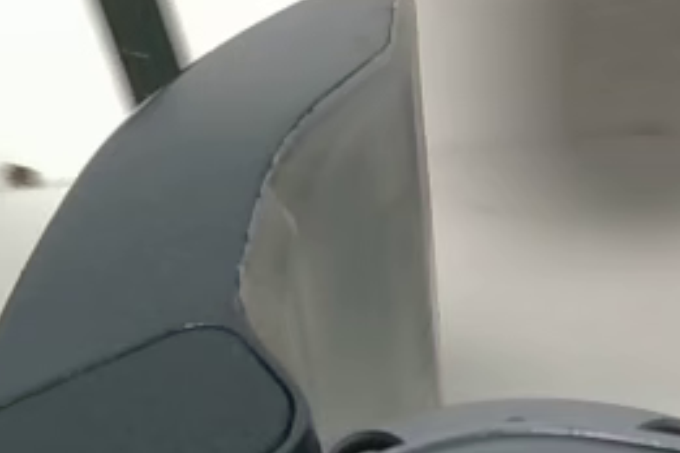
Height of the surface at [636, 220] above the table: 0 millimeters
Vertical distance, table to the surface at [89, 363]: 174 millimeters
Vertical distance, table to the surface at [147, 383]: 176 millimeters
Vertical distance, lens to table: 224 millimeters
